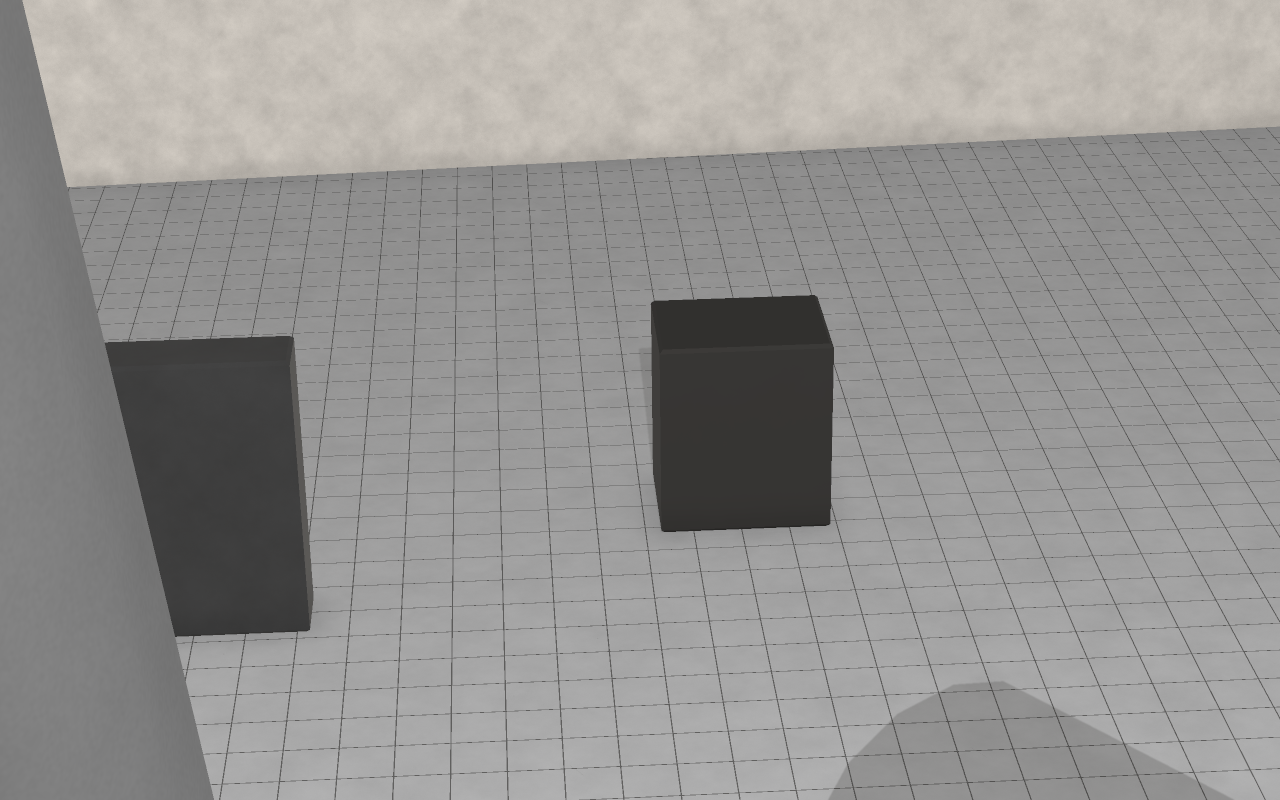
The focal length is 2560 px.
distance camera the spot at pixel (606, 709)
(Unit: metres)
2.56m
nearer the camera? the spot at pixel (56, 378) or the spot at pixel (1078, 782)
the spot at pixel (56, 378)
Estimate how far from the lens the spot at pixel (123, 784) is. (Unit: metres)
0.27m
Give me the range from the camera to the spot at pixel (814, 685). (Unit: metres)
2.60m
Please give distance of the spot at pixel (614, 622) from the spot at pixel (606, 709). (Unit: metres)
0.17m
